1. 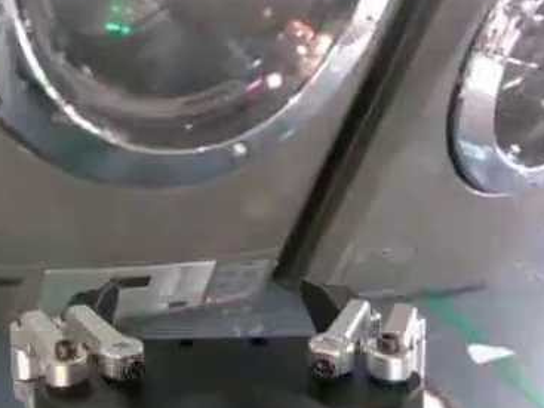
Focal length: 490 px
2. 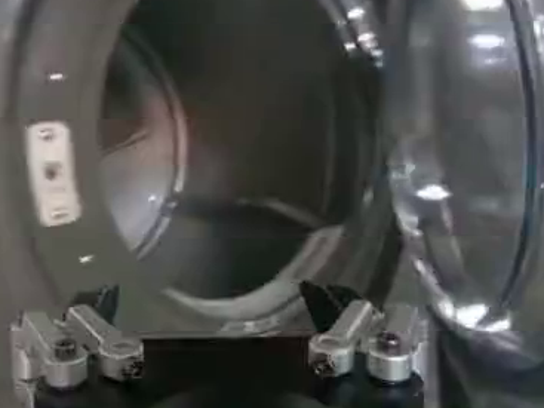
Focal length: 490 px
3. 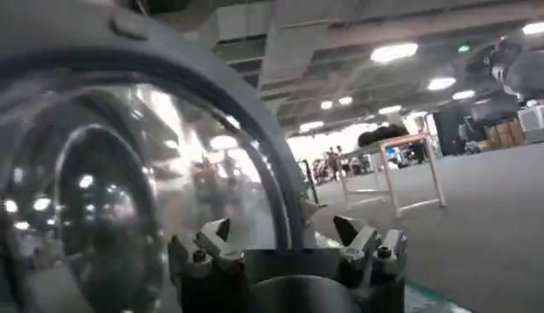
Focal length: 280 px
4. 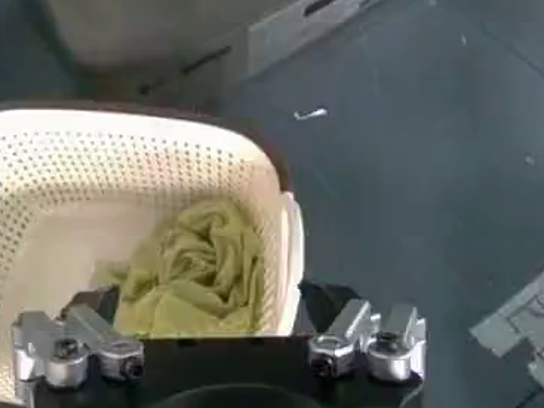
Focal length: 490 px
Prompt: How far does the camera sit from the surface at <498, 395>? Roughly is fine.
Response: Maybe 627 mm.

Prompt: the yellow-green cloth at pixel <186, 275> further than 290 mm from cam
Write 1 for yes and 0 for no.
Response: 1

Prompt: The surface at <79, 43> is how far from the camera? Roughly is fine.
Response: It's 502 mm away.

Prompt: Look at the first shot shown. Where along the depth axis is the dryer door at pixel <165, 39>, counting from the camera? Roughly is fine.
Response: I'd say 622 mm.

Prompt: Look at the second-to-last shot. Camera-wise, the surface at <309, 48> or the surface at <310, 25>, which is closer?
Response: Pretty sure it's the surface at <310, 25>.

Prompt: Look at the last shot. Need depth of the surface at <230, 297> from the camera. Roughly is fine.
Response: Estimated at 525 mm.

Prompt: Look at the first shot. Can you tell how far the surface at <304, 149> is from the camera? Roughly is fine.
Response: Estimated at 793 mm.

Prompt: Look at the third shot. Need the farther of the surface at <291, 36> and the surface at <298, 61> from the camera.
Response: Farther: the surface at <298, 61>

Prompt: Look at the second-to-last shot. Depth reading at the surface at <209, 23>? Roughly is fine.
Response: The camera is 5229 mm from the surface at <209, 23>.

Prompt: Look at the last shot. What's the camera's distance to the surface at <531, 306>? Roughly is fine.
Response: Maybe 670 mm.

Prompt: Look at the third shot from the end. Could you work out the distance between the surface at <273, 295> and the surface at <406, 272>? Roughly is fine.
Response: Straight line: 225 mm.

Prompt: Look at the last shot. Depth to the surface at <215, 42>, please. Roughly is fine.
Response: Maybe 626 mm.

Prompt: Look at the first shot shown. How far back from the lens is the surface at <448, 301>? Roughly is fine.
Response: The surface at <448, 301> sits about 1243 mm away.

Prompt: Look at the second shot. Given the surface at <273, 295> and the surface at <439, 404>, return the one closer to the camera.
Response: The closer one is the surface at <273, 295>.

